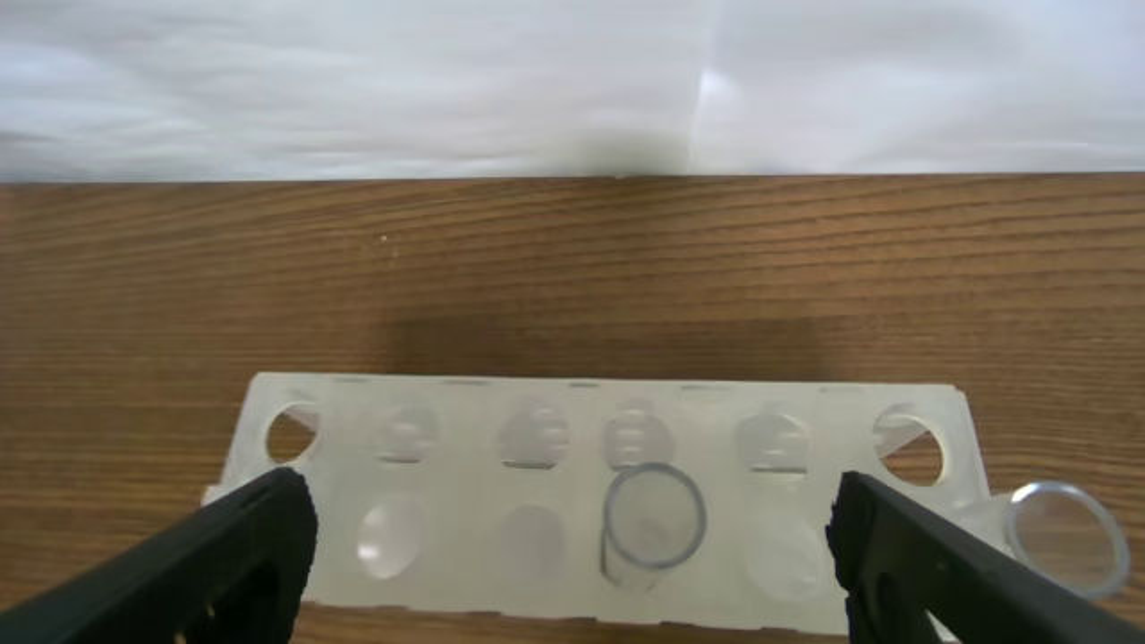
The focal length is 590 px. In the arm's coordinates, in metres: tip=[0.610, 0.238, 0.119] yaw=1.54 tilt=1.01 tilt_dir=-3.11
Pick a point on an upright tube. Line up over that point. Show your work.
Upright tube: pixel (648, 519)
Spot straight below the gripper: (586, 545)
Gap right in the picture: about 0.014 m
Gap up in the picture: about 0.005 m
Picture right, in the arm's axes = (cos(yaw), sin(yaw)) = (cos(1.54), sin(1.54)) = (0.031, 1.000)
Picture up, in the arm's axes = (-sin(yaw), cos(yaw)) = (-1.000, 0.031)
Move = gap right * picture right + gap up * picture up = 0.014 * (0.031, 1.000) + 0.005 * (-1.000, 0.031) = (-0.005, 0.014) m
New position = tip + move = (0.610, 0.238) + (-0.005, 0.014) = (0.605, 0.252) m
Distance to move = sqrt((-0.005)^2 + 0.014^2) = 0.015 m
Lined up before the move (within 0.02 m)? 0.015 < 0.02, so yes
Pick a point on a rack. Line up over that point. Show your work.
Rack: pixel (448, 435)
Spot straight below the gripper: (586, 545)
Gap right in the picture: about -0.034 m
Gap up in the picture: about 0.025 m
Picture right, in the arm's axes = (cos(yaw), sin(yaw)) = (cos(1.54), sin(1.54)) = (0.031, 1.000)
Picture up, in the arm's axes = (-sin(yaw), cos(yaw)) = (-1.000, 0.031)
Move = gap right * picture right + gap up * picture up = -0.034 * (0.031, 1.000) + 0.025 * (-1.000, 0.031) = (-0.026, -0.033) m
New position = tip + move = (0.610, 0.238) + (-0.026, -0.033) = (0.584, 0.205) m
Distance to move = sqrt((-0.026)^2 + (-0.033)^2) = 0.042 m
Lined up before the move (within 0.02 m)? 0.042 >= 0.02, so no
